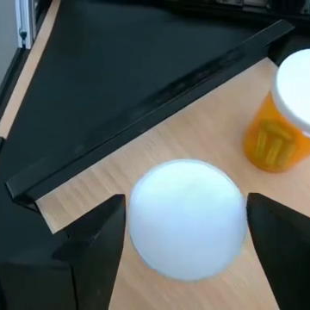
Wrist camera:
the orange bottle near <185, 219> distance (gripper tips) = 1 cm
